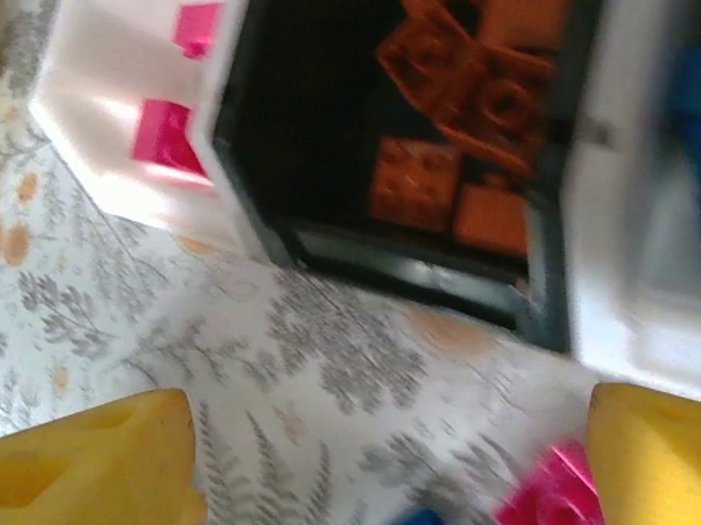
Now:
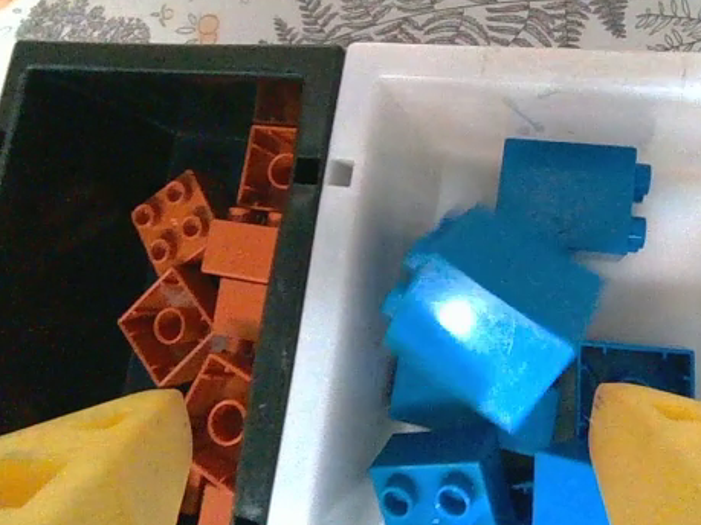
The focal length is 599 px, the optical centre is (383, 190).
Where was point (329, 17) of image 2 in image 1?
out of view
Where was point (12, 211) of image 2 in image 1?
out of view
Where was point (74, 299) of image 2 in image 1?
[340, 28]
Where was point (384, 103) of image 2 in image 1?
out of view
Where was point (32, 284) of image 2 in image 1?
out of view
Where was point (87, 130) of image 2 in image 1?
out of view
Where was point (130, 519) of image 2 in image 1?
on the gripper
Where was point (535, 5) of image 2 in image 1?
out of view
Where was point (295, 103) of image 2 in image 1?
out of view
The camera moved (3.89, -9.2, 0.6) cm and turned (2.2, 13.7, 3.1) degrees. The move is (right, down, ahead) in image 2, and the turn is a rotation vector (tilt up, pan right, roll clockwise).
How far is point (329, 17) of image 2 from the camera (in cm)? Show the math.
Same point in image 1: out of view, so can't triangulate
Depth ~ 25.3 cm
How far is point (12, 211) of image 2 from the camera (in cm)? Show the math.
Same point in image 1: out of view, so can't triangulate
Depth ~ 19.2 cm
